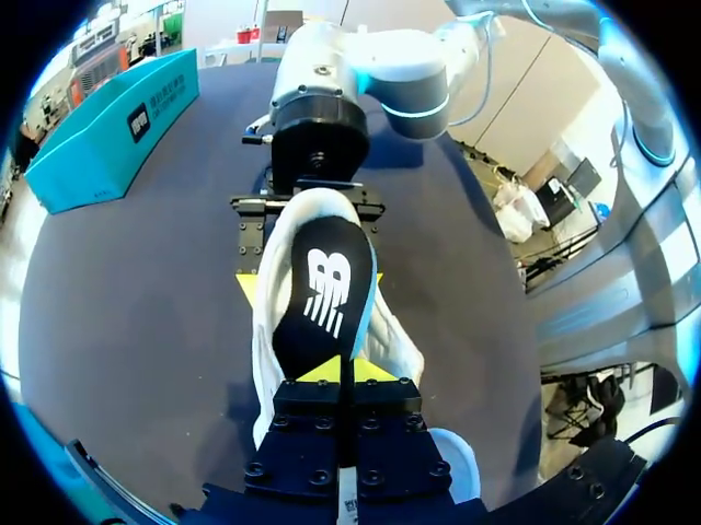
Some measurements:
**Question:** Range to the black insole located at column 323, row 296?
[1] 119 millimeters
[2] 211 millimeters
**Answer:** 1

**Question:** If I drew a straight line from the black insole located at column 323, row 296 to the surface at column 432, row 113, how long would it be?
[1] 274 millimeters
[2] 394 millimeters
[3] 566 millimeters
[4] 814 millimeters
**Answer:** 1

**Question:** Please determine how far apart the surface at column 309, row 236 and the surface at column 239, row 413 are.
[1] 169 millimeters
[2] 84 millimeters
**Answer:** 1

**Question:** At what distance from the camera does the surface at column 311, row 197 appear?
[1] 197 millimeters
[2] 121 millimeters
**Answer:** 2

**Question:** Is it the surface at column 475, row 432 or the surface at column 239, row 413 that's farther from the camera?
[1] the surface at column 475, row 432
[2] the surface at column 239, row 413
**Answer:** 1

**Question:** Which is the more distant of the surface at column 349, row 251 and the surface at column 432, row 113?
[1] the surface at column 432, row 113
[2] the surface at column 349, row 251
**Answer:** 1

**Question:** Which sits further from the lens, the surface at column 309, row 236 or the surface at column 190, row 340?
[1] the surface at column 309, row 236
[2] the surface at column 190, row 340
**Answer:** 2

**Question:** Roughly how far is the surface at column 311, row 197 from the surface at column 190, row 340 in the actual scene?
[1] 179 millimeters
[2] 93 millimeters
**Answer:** 1

